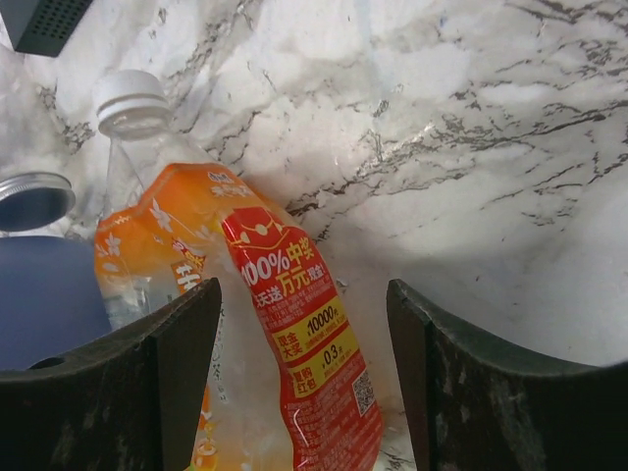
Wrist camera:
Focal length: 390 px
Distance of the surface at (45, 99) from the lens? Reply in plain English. The camera sees the surface at (45, 99) at a depth of 290 mm.
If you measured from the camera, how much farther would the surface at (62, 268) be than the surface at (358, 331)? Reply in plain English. The depth offset of the surface at (62, 268) relative to the surface at (358, 331) is 41 mm.
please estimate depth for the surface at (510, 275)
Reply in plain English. The distance from the camera to the surface at (510, 275) comes out to 129 mm.
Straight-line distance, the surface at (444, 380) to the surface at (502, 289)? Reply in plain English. The Euclidean distance from the surface at (444, 380) to the surface at (502, 289) measures 63 mm.
